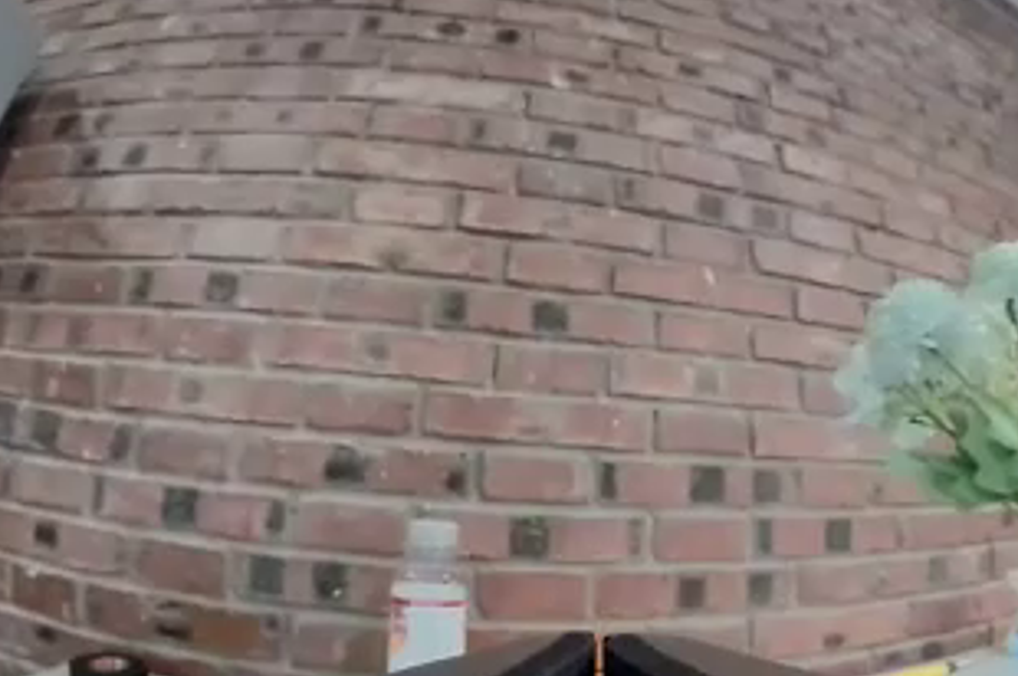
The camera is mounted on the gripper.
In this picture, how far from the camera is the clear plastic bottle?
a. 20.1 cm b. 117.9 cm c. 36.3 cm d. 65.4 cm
c.

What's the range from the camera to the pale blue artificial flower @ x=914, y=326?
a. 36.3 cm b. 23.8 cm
b.

